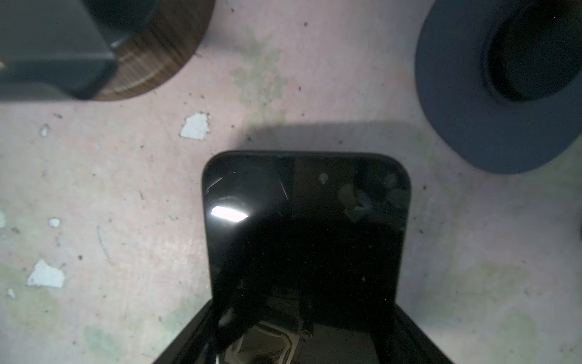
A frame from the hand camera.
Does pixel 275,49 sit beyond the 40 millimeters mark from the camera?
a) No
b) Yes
b) Yes
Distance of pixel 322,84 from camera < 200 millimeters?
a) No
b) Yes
b) Yes
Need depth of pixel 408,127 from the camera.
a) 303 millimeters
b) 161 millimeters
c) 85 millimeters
c) 85 millimeters
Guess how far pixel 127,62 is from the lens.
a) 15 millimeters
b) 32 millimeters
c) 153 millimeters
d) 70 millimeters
d) 70 millimeters
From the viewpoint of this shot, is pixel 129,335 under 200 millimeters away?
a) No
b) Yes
b) Yes
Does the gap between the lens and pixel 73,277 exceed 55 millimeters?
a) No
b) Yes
b) Yes
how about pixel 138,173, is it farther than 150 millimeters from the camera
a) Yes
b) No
b) No
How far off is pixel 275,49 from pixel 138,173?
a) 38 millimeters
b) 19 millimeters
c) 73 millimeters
c) 73 millimeters
